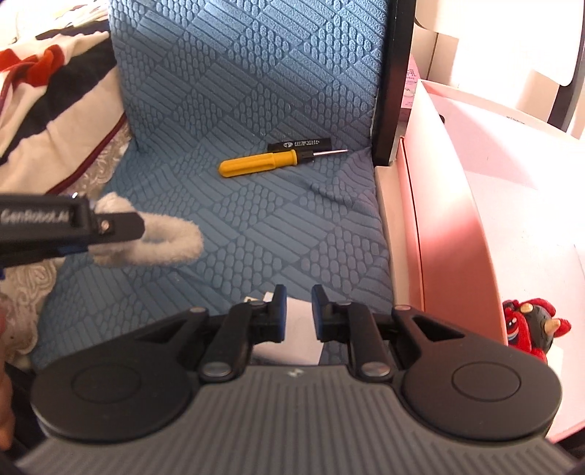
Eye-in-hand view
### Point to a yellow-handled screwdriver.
[256, 164]

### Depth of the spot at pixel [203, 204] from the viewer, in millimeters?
Its depth is about 297 millimetres.

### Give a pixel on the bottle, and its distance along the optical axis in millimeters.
I don't see any bottle in this image.

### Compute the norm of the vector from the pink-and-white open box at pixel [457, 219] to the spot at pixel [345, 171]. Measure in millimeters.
Looks like 186 millimetres.

